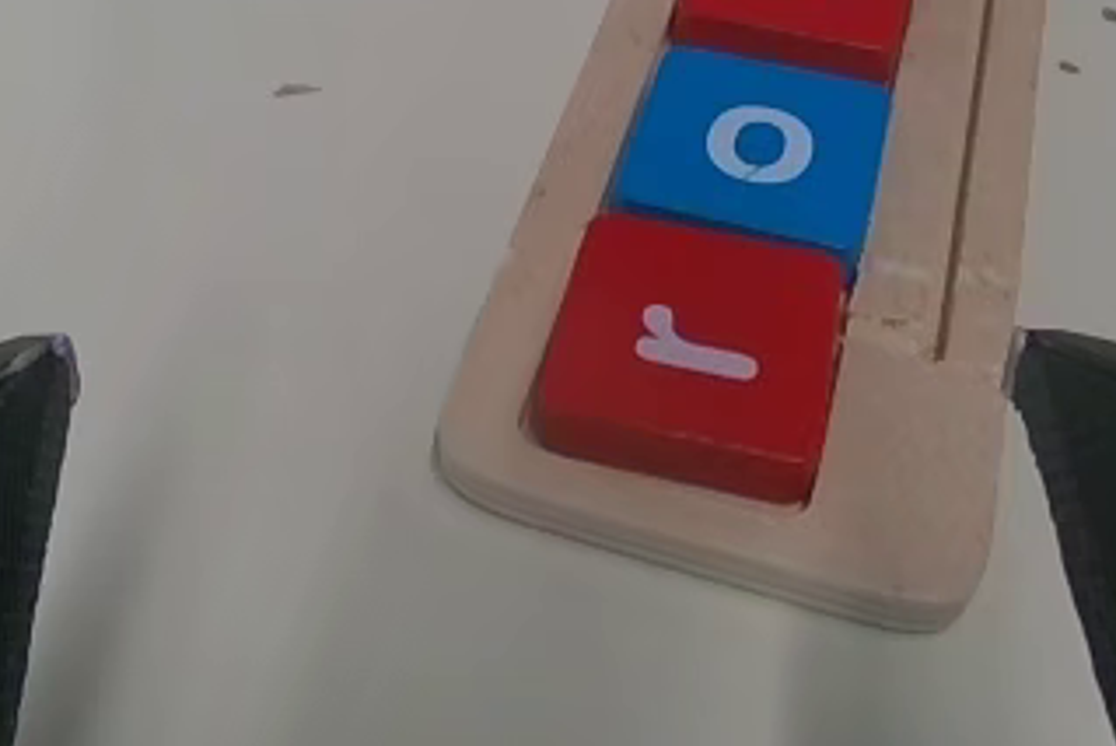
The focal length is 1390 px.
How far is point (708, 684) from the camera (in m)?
0.149
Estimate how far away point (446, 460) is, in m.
0.164
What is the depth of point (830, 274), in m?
0.168
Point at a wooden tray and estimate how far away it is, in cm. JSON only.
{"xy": [991, 464], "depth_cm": 16.2}
